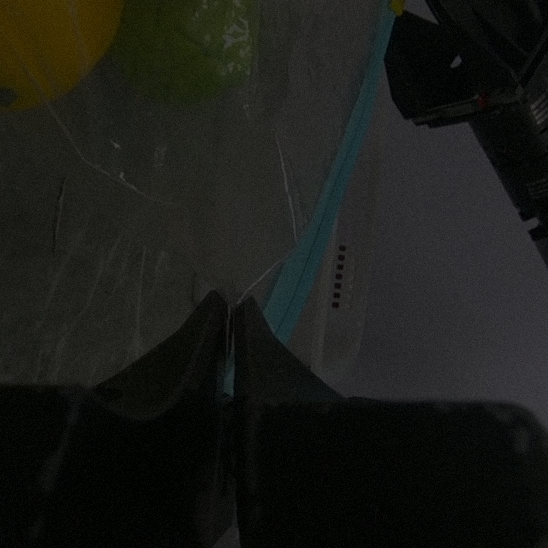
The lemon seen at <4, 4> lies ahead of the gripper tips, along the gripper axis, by 4.4 cm.
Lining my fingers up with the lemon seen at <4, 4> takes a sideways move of 5.7 cm left.
